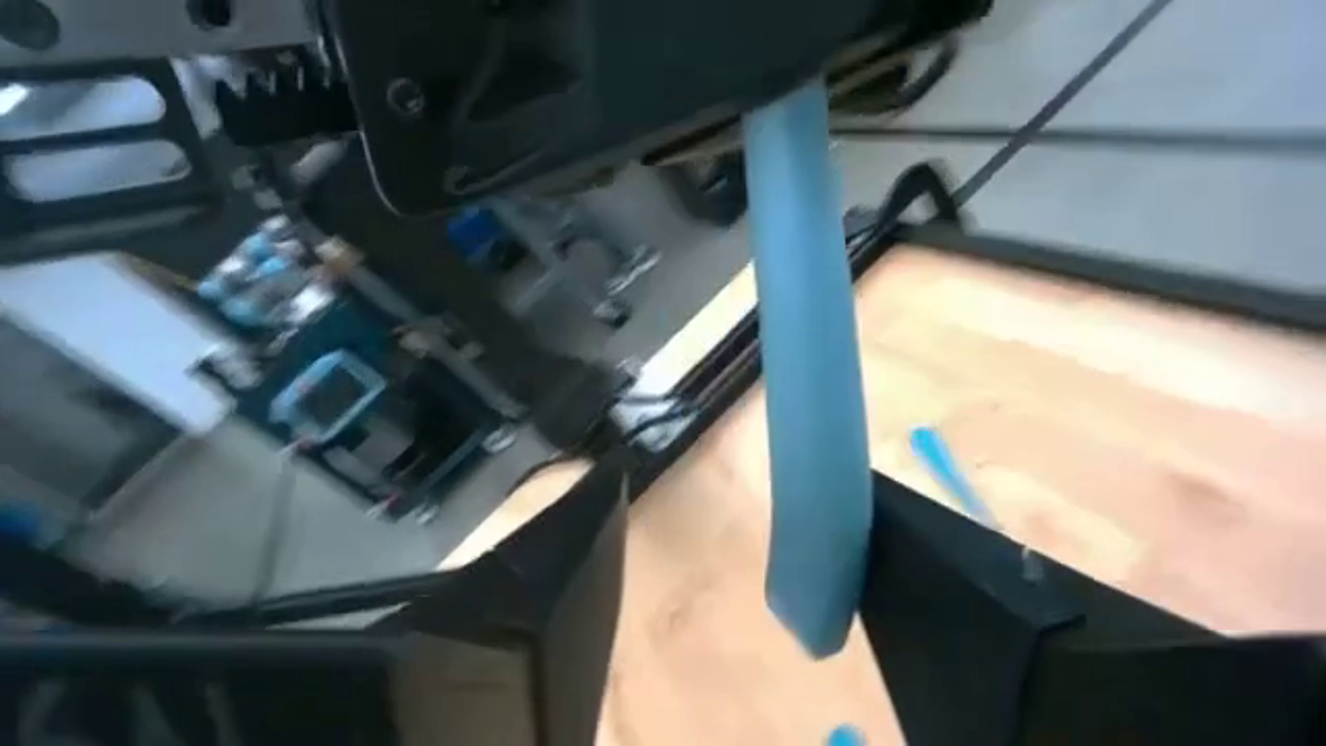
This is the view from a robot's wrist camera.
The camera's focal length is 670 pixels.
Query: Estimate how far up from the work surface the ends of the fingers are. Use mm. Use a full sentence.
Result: To bring its tips level with the work surface, the hand must descend 335 mm.
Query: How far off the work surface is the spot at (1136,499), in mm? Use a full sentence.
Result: Relative to the work surface, the height of the spot at (1136,499) is 0 mm.
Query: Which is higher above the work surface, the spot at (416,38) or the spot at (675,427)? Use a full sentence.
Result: Of the spot at (416,38) and the spot at (675,427), the spot at (416,38) is higher.
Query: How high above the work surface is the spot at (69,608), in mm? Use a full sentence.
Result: The spot at (69,608) is 305 mm above the work surface.
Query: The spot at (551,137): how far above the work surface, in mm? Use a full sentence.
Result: Measured up from the work surface, the spot at (551,137) is at 391 mm.
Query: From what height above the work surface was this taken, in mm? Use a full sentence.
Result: The camera is 408 mm above the work surface.
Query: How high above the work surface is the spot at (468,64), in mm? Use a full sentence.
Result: Measured up from the work surface, the spot at (468,64) is at 404 mm.
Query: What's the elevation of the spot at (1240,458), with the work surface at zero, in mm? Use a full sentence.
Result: Measured up from the work surface, the spot at (1240,458) is at 0 mm.
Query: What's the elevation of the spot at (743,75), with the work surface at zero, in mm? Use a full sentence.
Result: Measured up from the work surface, the spot at (743,75) is at 387 mm.
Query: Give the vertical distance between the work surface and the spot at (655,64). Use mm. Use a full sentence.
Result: The spot at (655,64) is 392 mm above the work surface.
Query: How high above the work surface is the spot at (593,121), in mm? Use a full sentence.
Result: The spot at (593,121) is 390 mm above the work surface.
